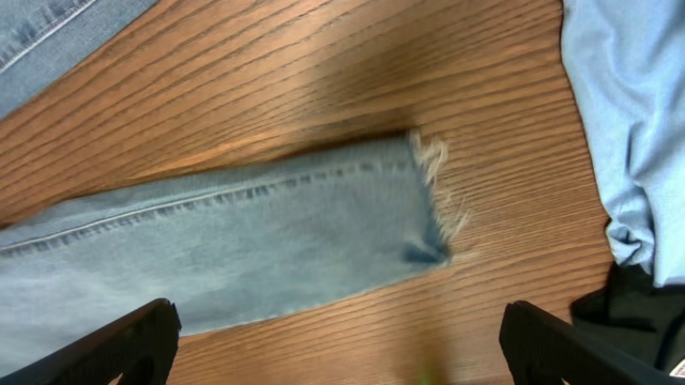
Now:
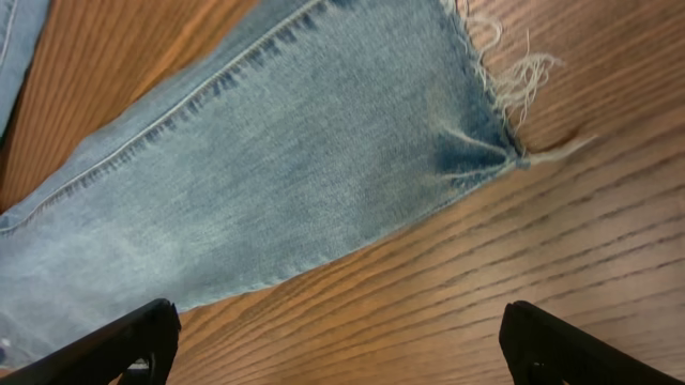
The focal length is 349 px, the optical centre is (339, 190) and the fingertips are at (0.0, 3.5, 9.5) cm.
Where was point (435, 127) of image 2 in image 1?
[407, 238]
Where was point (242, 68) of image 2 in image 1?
[277, 186]
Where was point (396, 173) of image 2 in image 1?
[378, 259]
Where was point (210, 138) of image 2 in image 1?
[229, 219]
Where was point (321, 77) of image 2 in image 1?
[337, 200]
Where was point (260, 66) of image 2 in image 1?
[293, 187]
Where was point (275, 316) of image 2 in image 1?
[245, 336]
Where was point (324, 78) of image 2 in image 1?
[339, 201]
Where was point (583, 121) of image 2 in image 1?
[477, 242]
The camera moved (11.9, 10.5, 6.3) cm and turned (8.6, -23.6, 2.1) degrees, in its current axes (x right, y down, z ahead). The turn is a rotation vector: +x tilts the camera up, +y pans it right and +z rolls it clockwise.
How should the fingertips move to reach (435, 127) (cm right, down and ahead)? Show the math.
Match in image 1: (407, 238)
Lens distortion: small
Without the rotation = (407, 238) rotated by (-8.6, 23.6, -2.1) degrees = (590, 303)
Disparity in y = 303 − 127 = 176 px
Pixels from centre = 303 − 190 = 113 px
Depth = (focal length × move down − pixels from centre × move ahead) ÷ disparity = (349 × 10.5 − 113 × 6.3) ÷ 176 = (3664.5 − 711.9) ÷ 176 = 2952.6 ÷ 176 = 16.8 cm
Right of the camera = (x − centre x) × depth ÷ focal length = (435 − 339) × 16.8 ÷ 349 = 4.6 cm
Down from the camera = (y − centre y) × depth ÷ focal length = (127 − 190) × 16.8 ÷ 349 = -3.0 cm
Offset = (right, down, depth) − fingertips = (4.6, -3.0, 16.8) − (0.0, 3.5, 9.5) = (4.6, -6.5, 7.3) cm
Would closing now pinch that exact spot? no
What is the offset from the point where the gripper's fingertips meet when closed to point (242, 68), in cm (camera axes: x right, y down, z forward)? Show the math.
Match in image 1: (277, 186)
Lens distortion: small
Without the rotation = (277, 186) rotated by (-8.6, 23.6, -2.1) degrees = (424, 239)
Disparity in x = 424 − 242 = 182 px
Pixels from centre = 424 − 339 = 85 px
Depth = (focal length × move right − pixels from centre × move ahead) ÷ disparity = (349 × 11.9 − 85 × 6.3) ÷ 182 = (4153.1 − 535.5) ÷ 182 = 3617.6 ÷ 182 = 19.9 cm
Right of the camera = (x − centre x) × depth ÷ focal length = (242 − 339) × 19.9 ÷ 349 = -5.5 cm
Down from the camera = (y − centre y) × depth ÷ focal length = (68 − 190) × 19.9 ÷ 349 = -7.0 cm
Offset = (right, down, depth) − fingertips = (-5.5, -7.0, 19.9) − (0.0, 3.5, 9.5) = (-5.5, -10.5, 10.4) cm
Would closing now pinch that exact spot? no
